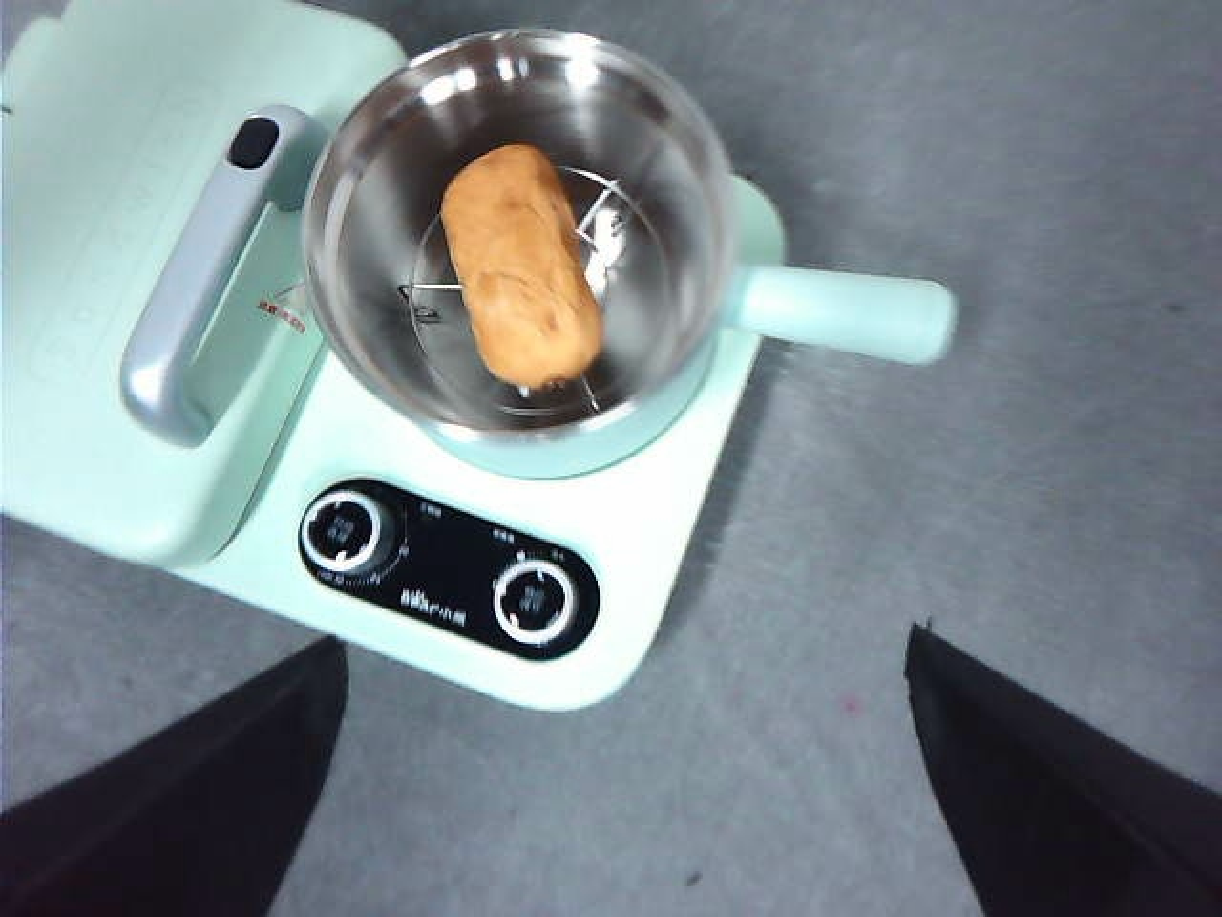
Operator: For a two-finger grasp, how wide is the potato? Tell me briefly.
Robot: About 44 mm.
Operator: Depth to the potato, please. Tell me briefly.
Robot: Estimated at 307 mm.
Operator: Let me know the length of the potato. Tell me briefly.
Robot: 86 mm, roughly.
